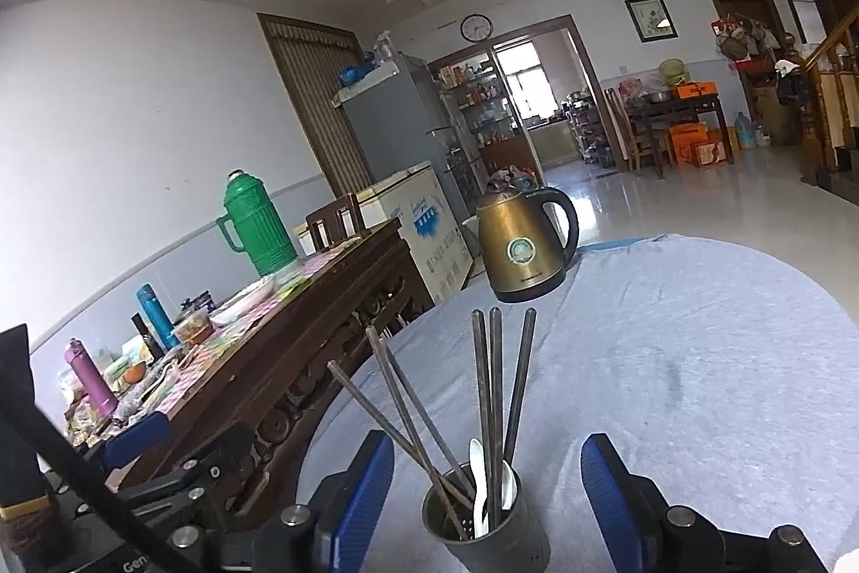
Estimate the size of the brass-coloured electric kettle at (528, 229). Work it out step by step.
Physical span ≈ 20.4 cm
Edge pixels: (522, 192), (539, 296)
Span in pixels = √((539 − 522)² + (296 − 192)²) = 105 px
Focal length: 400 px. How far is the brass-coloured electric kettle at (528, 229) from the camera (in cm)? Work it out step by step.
Depth = focal length × physical span ÷ span in pixels = 400 × 20.4 ÷ 105 = 77.7 cm
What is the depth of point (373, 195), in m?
1.77
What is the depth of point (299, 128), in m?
2.23
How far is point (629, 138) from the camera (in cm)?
378.9
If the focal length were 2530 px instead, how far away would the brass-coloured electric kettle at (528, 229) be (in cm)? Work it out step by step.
Depth = focal length × physical span ÷ span in pixels = 2530 × 20.4 ÷ 105 = 491.5 cm
